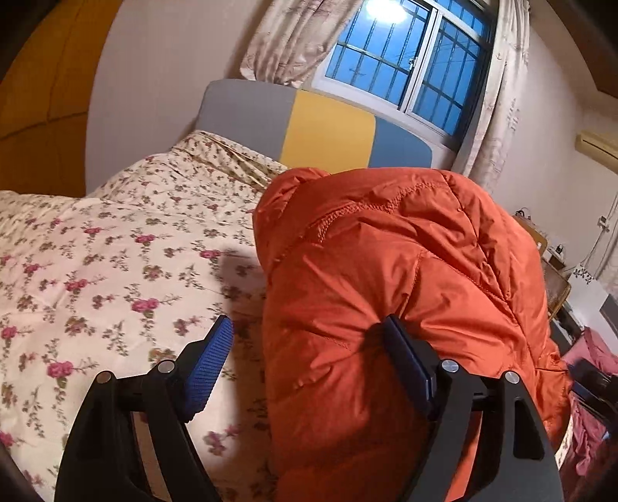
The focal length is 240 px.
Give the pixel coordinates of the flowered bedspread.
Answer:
(97, 270)

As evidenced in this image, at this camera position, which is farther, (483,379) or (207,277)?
(207,277)

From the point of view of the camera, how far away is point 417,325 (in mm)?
103

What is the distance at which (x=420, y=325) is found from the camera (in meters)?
0.10

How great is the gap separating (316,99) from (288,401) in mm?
1058

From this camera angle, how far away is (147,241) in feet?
0.91

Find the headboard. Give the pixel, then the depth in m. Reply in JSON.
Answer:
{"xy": [309, 124], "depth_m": 0.862}

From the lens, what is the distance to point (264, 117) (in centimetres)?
81.7

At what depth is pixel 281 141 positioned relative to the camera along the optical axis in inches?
33.92

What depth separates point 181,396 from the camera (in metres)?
0.06

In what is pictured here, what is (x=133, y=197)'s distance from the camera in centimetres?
42.2

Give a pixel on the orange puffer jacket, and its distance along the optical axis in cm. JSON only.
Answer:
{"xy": [386, 294], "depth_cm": 11.5}

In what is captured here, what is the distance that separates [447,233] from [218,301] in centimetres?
22.9

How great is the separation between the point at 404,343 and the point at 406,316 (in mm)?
24

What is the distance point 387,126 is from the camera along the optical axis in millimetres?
960

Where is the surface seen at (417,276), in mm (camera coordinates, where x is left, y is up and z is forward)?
(-56, -9, 115)

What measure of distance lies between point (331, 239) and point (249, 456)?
16.5 cm

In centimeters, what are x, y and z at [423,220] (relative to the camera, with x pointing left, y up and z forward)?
(-6.9, 2.3, 13.0)

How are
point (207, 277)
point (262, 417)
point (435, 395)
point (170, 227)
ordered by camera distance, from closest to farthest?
point (435, 395) → point (262, 417) → point (207, 277) → point (170, 227)
